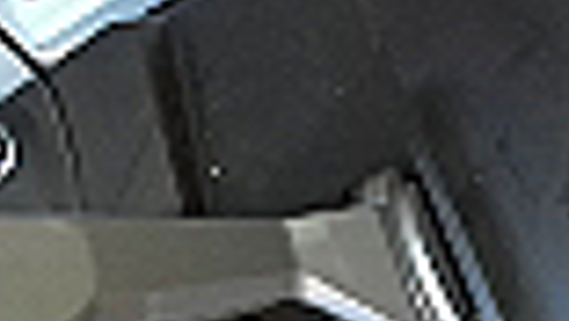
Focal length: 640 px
### how far is it pixel (302, 18) to pixel (353, 134)
Give it in centimetres.
11.9

### how far is it pixel (492, 149) to pixel (382, 40)
Give it in centimetres.
11.4

### how far is it pixel (266, 25) to pixel (331, 10)
Give it in centimetres.
6.1

### So is pixel (331, 10) further from the camera than 20 centimetres, would you say? Return a boolean.
True

